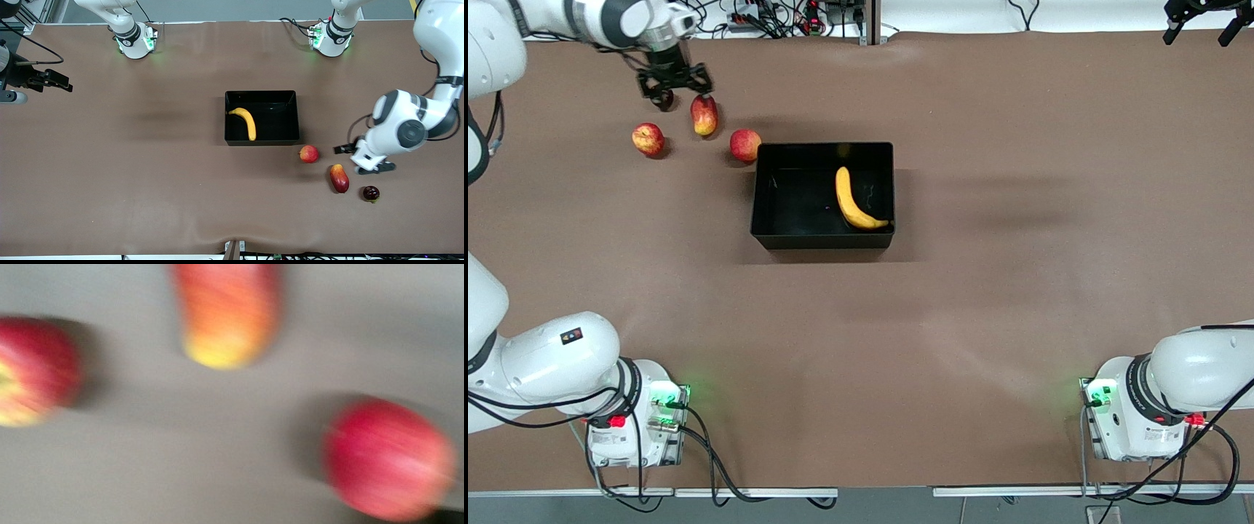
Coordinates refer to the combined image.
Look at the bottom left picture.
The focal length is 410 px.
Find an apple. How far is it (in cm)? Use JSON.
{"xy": [6, 371], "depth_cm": 24.6}
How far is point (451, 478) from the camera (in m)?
0.321
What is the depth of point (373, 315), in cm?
28.7
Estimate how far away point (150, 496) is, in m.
0.337
